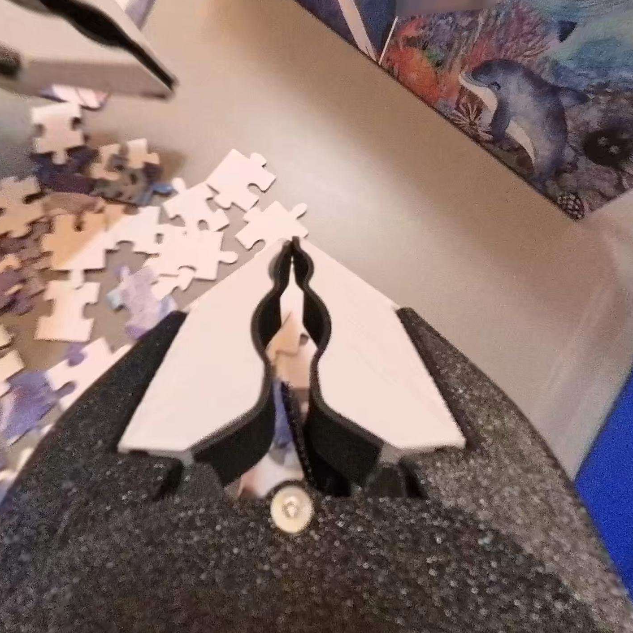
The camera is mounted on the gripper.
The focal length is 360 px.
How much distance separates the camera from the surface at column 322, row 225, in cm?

20.1 centimeters

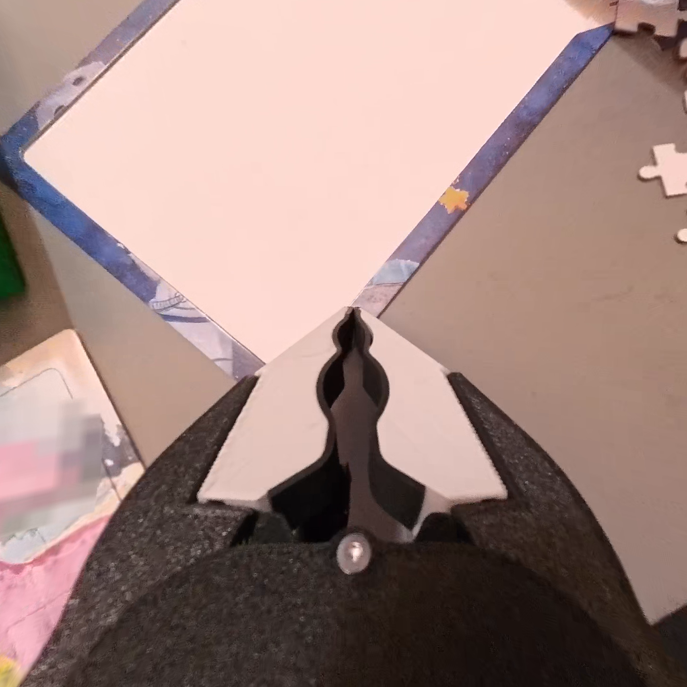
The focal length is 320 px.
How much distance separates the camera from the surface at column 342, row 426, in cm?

15.0 centimeters

